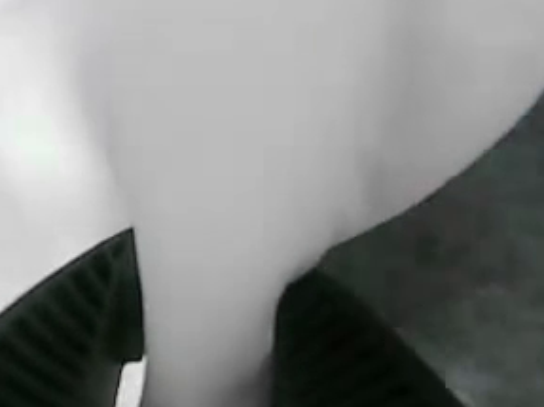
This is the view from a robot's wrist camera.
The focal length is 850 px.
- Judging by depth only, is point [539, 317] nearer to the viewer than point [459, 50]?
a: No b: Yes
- a
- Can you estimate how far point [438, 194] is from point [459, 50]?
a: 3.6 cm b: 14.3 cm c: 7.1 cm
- a
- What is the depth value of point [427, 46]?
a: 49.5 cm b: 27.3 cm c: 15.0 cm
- c
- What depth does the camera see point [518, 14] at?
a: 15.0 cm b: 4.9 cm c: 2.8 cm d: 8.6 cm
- a
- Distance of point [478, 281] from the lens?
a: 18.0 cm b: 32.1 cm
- a
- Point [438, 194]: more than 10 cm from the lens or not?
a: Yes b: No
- a
